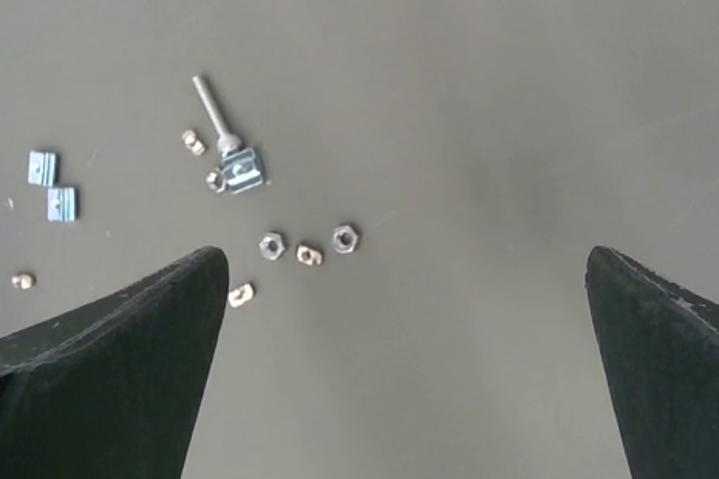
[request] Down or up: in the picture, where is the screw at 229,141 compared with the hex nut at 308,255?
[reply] up
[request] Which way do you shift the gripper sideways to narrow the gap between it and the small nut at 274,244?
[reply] left
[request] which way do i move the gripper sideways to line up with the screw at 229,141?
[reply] left
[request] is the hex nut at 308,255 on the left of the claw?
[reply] Yes.
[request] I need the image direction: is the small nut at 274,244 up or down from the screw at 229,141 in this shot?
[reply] down
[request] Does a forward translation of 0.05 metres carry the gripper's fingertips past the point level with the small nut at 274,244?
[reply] No.
